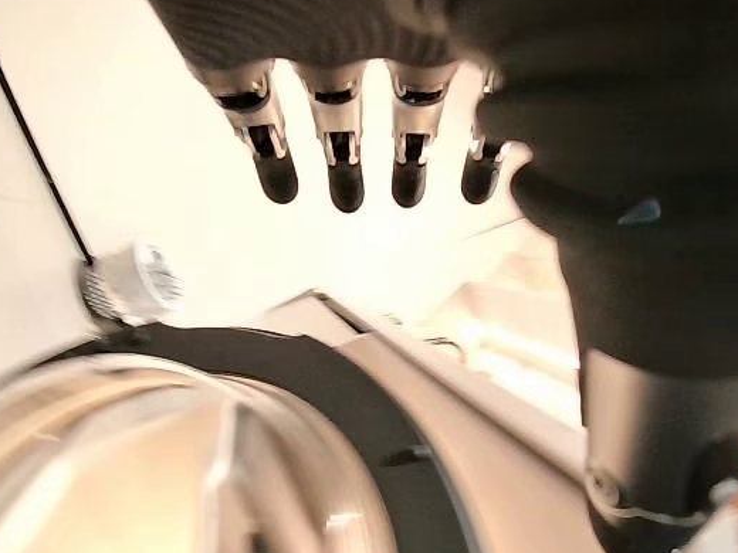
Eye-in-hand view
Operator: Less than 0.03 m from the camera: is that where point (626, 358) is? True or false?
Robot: false
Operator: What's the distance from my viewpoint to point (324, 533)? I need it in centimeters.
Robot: 11.4 cm
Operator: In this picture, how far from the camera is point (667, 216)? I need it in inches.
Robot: 2.2 in
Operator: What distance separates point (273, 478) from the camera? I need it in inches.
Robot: 5.1 in
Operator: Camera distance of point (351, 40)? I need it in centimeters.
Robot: 7.7 cm
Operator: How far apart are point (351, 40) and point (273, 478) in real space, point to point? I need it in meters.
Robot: 0.115 m
